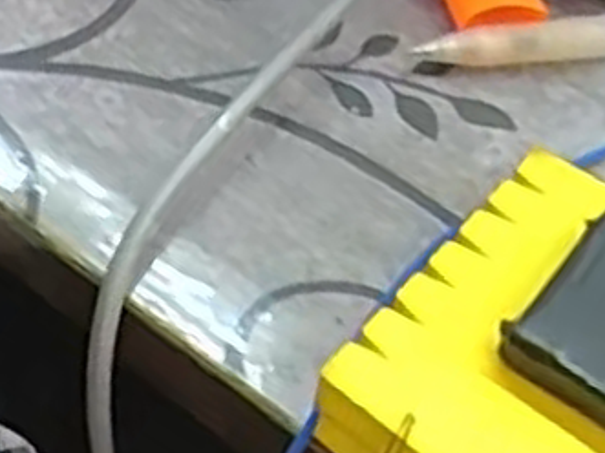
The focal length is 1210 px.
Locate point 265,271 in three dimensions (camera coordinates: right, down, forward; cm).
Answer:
(-0.8, 1.0, 27.7)

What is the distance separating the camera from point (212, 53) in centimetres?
31.5

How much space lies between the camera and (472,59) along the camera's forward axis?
0.316 meters

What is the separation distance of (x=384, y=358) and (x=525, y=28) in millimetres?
118

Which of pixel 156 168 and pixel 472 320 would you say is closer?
pixel 472 320

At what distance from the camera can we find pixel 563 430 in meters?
0.232

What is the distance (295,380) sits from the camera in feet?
0.854

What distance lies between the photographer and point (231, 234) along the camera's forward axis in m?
0.281

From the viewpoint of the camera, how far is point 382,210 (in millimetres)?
289

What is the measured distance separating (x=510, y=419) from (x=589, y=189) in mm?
59

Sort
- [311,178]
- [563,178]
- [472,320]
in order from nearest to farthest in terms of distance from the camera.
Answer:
[472,320], [563,178], [311,178]

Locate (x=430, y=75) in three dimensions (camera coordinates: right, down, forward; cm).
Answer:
(3.3, -3.9, 31.5)

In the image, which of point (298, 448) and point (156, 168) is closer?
point (298, 448)

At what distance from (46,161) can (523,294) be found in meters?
0.117

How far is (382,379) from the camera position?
234mm

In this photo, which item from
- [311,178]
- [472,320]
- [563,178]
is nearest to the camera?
[472,320]

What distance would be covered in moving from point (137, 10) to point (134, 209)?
2.80 inches

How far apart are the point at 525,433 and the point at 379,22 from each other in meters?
0.135

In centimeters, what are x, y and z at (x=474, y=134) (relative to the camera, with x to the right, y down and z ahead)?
(4.2, -2.3, 30.8)

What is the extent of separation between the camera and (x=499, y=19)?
0.316m

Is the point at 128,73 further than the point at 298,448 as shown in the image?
Yes

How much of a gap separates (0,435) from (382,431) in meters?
0.088

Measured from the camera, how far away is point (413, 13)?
1.093ft
